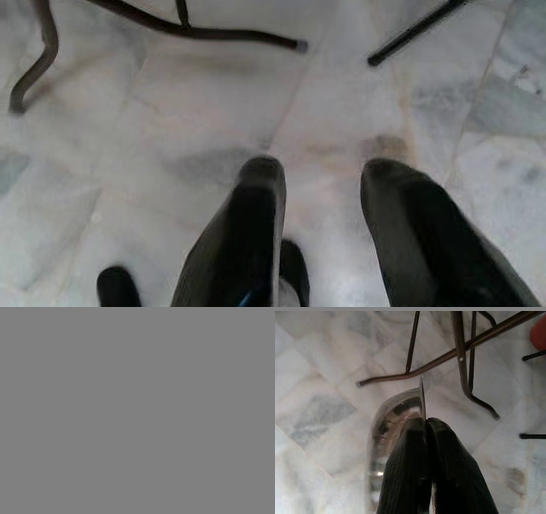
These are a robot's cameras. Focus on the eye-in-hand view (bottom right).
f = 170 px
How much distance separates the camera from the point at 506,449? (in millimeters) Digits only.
772

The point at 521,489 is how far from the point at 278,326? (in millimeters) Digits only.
1321

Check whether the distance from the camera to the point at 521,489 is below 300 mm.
no

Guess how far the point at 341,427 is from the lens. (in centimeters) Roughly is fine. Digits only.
68

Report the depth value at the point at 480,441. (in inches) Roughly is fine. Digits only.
30

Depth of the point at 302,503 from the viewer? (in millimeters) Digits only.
599

